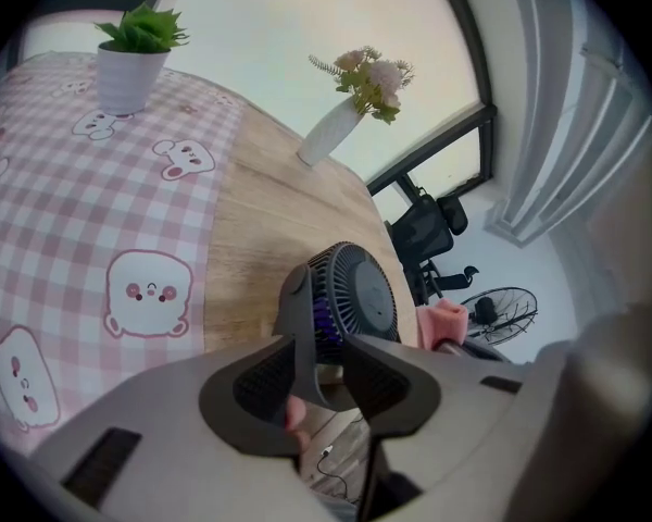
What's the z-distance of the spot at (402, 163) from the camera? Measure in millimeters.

about 1031 mm

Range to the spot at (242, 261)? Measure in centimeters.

about 17.5 cm

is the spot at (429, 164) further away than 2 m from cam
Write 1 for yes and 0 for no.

0

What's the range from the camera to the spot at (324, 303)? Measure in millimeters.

about 140 mm

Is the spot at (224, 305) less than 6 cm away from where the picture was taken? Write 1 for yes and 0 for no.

0

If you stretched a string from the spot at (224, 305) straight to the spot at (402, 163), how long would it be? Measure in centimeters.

about 133.6 cm

